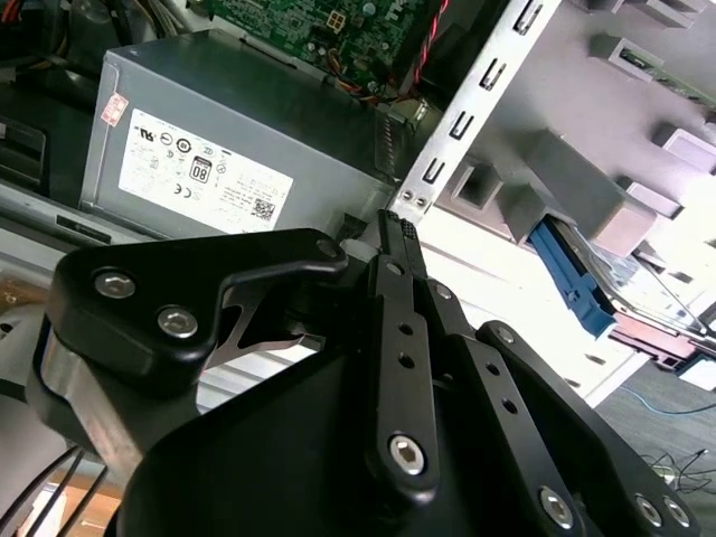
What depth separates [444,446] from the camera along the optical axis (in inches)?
3.05

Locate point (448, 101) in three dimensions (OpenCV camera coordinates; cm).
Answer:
(3.8, -6.8, 18.2)

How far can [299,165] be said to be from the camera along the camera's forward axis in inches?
8.16

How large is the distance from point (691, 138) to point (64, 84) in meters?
0.475

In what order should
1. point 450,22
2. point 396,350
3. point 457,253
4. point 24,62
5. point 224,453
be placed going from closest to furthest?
point 224,453
point 396,350
point 450,22
point 24,62
point 457,253

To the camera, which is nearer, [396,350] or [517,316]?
[396,350]

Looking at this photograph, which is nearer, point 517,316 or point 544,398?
point 544,398

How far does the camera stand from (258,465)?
0.199ft

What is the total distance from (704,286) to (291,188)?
426 millimetres

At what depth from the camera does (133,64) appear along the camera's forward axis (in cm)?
18.6

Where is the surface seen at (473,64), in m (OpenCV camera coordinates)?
(0.045, -0.077, 0.168)

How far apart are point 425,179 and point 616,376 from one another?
42.3cm

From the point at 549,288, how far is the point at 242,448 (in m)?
0.420

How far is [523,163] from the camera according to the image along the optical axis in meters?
0.358

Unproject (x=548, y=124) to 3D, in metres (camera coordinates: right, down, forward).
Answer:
(0.149, -0.110, 0.341)

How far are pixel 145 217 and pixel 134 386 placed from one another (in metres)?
0.175

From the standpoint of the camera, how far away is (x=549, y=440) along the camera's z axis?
95mm

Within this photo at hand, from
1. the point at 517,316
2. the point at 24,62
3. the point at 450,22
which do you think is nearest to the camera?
the point at 450,22

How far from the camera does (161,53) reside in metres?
0.213

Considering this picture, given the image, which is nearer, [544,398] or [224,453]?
[224,453]

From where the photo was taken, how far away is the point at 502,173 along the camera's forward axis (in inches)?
14.30

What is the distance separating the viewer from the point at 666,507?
78 mm

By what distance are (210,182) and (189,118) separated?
0.102ft
